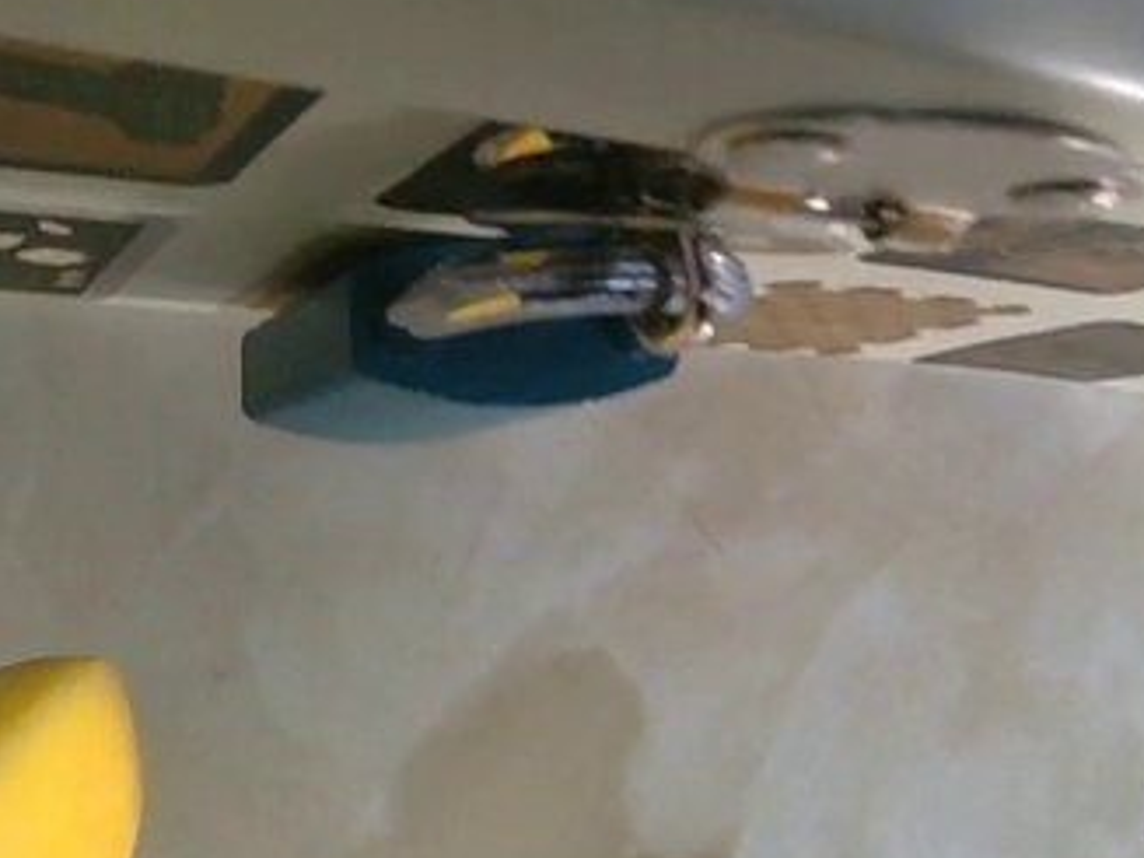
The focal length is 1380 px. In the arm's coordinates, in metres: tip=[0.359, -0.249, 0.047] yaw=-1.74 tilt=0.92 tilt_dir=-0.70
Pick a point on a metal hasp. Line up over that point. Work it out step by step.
Metal hasp: pixel (918, 162)
Where the gripper would land: (455, 721)
Gap right in the picture ~ -0.014 m, after correcting for the viewing angle (in raw pixels, the point is right of the landing spot)
Gap up in the picture ~ 0.026 m
Picture right, in the arm's axes = (cos(yaw), sin(yaw)) = (cos(-1.74), sin(-1.74)) = (-0.168, -0.986)
Picture up, in the arm's axes = (-sin(yaw), cos(yaw)) = (0.986, -0.168)
Move = gap right * picture right + gap up * picture up = -0.014 * (-0.168, -0.986) + 0.026 * (0.986, -0.168) = (0.028, 0.009) m
Target = tip + move = (0.359, -0.249) + (0.028, 0.009) = (0.387, -0.240) m
Length of the move = sqrt(0.028**2 + 0.009**2) = 0.029 m
Lined up before moving (within 0.02 m)? 0.029 >= 0.02, so no
